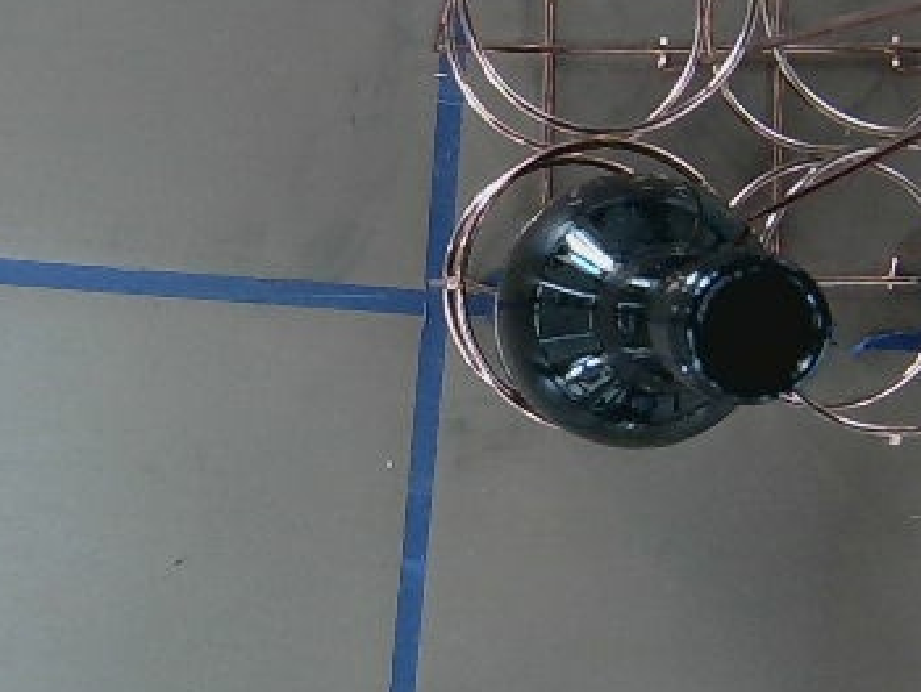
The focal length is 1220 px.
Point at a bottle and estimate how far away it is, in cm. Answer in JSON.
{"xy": [651, 317], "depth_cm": 25.2}
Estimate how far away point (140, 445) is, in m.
0.476
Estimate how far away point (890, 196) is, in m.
0.466
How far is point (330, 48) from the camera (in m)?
0.464
